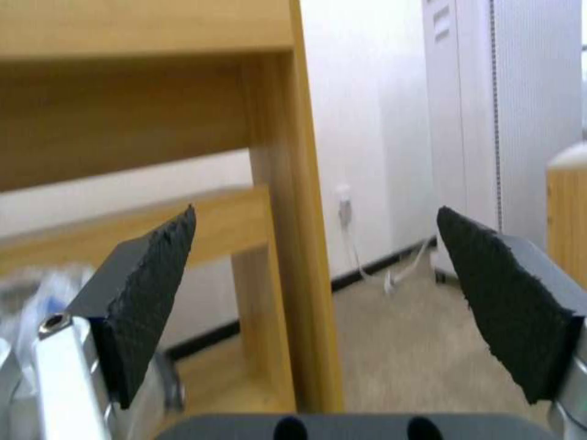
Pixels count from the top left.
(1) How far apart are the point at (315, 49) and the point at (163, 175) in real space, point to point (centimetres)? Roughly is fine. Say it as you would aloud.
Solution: eighty-two centimetres
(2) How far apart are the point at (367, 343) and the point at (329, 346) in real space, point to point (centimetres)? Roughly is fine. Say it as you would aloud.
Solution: forty-five centimetres
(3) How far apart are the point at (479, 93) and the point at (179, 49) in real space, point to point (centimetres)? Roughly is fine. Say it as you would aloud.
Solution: one hundred two centimetres
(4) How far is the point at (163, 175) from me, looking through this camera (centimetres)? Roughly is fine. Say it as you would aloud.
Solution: one hundred twelve centimetres
